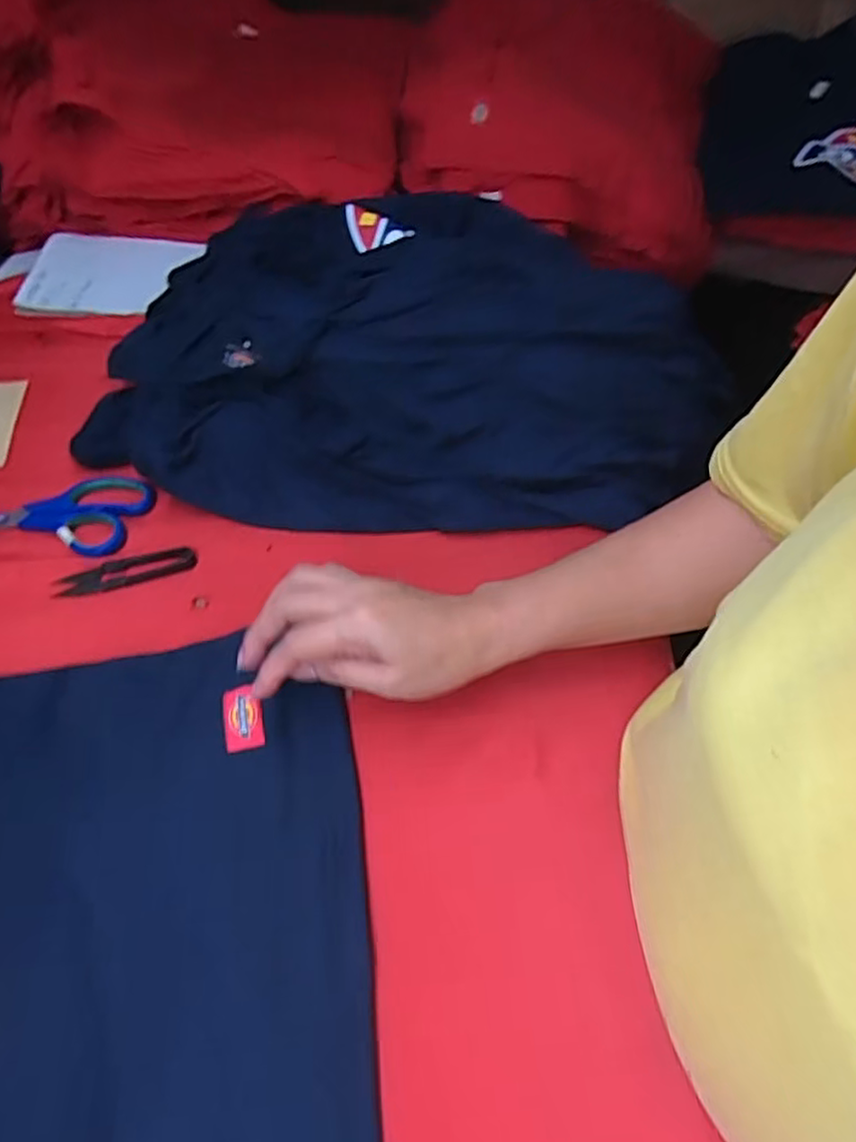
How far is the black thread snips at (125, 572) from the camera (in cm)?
50.3
